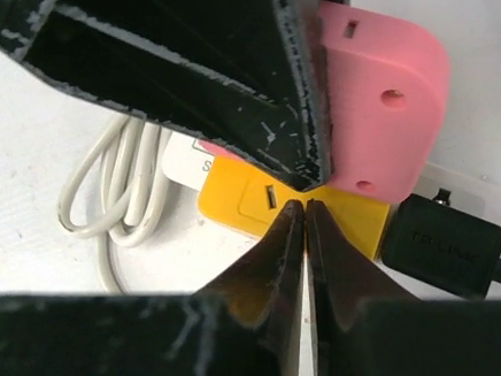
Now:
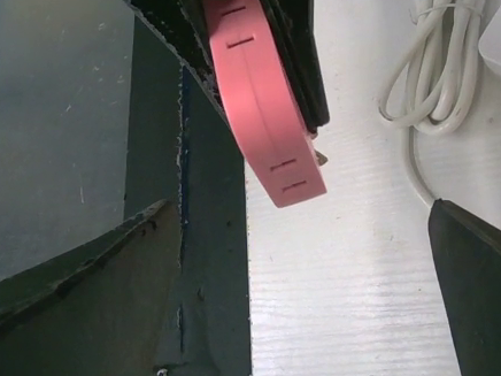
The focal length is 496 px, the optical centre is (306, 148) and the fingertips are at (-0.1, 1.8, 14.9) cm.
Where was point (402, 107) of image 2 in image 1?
[92, 212]
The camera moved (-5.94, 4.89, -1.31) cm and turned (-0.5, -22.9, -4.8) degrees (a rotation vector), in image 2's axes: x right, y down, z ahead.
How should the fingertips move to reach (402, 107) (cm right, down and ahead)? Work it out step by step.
In image 1: (92, 212)
Lens distortion: small
Without the rotation = (92, 212) rotated by (0.5, 22.9, 4.8) degrees = (298, 194)
Disparity in x = 298 - 402 = -104 px
Pixels from centre = 298 - 306 = -8 px
Depth = (focal length * move right - pixels from centre * move ahead) / disparity = (496 * (-5.94) - (-8) * (-1.31)) / (-104) = (-2946.24 - 10.48) / (-104) = -2956.72 / (-104) = 28.4 cm
Right of the camera = (x - centre x) * depth / focal length = (402 - 306) * 28.4 / 496 = 5.5 cm
Down from the camera = (y - centre y) * depth / focal length = (107 - 148) * 28.4 / 496 = -2.3 cm
Offset = (right, down, depth) - fingertips = (5.5, -2.3, 28.4) - (-0.1, 1.8, 14.9) = (5.6, -4.1, 13.5) cm
Between the fingers? no
